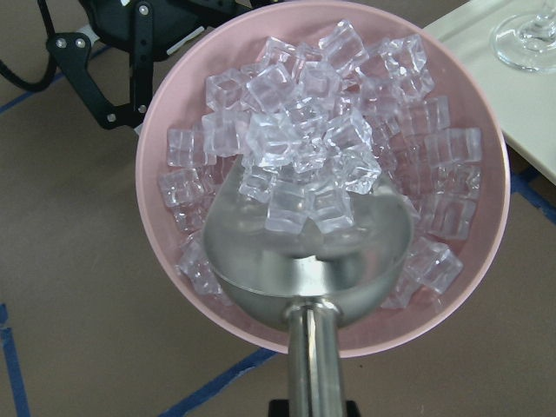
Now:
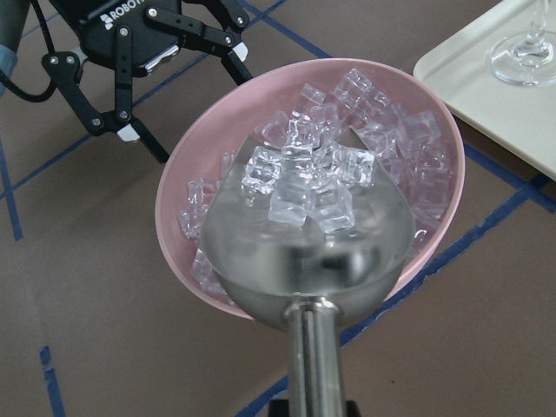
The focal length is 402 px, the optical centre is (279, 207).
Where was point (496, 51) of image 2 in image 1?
[501, 30]
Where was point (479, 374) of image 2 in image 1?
[447, 366]
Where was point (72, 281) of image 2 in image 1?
[33, 237]
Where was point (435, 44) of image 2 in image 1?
[439, 15]
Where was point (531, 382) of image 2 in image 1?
[497, 377]
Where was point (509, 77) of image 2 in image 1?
[510, 60]
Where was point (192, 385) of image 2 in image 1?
[156, 355]
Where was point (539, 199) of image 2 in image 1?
[526, 193]
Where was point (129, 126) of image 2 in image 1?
moved
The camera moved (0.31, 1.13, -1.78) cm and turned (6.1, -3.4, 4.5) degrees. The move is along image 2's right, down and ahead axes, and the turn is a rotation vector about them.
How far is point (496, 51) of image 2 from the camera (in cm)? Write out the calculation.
In image 1: (501, 30)
Lens distortion: small
With the camera's turn undone = (501, 30) rotated by (-6.1, 3.4, -4.5) degrees = (510, 57)
Shift in x = 510 - 496 = 14 px
Pixels from centre = 510 - 279 = 231 px
Depth = (focal length × move right - pixels from centre × move ahead) / shift = (402 × 0.31 - 231 × (-1.78)) / 14 = (124.62 - (-411.18)) / 14 = 535.8 / 14 = 38.3 cm
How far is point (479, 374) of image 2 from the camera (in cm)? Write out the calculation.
In image 1: (447, 366)
Lens distortion: small
With the camera's turn undone = (447, 366) rotated by (-6.1, 3.4, -4.5) degrees = (500, 407)
Shift in y = 407 - 374 = 33 px
Pixels from centre = 407 - 207 = 200 px
Depth = (focal length × move down - pixels from centre × move ahead) / shift = (402 × 1.13 - 200 × (-1.78)) / 33 = (454.26 - (-356)) / 33 = 810.26 / 33 = 24.6 cm
